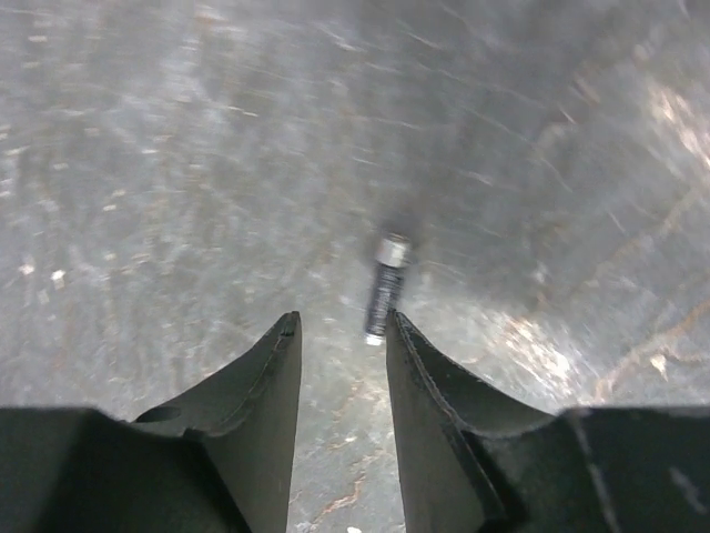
Question: The spot at pixel 259,113 — depth?
[1] 0.376 metres
[2] 0.797 metres
[3] 1.692 metres
[4] 0.177 metres
Answer: [4] 0.177 metres

Question: how far between the spot at pixel 416,380 and the spot at pixel 558,309
[1] 0.155 metres
[2] 0.085 metres
[3] 0.047 metres
[4] 0.026 metres
Answer: [2] 0.085 metres

Question: Calculate the distance from the spot at pixel 198,267 to the spot at pixel 154,56.
[1] 0.088 metres
[2] 0.046 metres
[3] 0.024 metres
Answer: [1] 0.088 metres

Question: Compared with the spot at pixel 198,267, is the spot at pixel 582,300 closer to the camera?
[1] No
[2] Yes
Answer: [2] Yes

Question: Which is nearer in depth, the spot at pixel 558,309 or the spot at pixel 154,56?
[1] the spot at pixel 558,309
[2] the spot at pixel 154,56
Answer: [1] the spot at pixel 558,309

Question: Along the viewing direction, how far away is the spot at pixel 416,380?
[1] 0.048 metres
[2] 0.093 metres
Answer: [2] 0.093 metres

Question: camera to the spot at pixel 643,116 distance pls
[1] 0.054 metres
[2] 0.084 metres
[3] 0.132 metres
Answer: [3] 0.132 metres

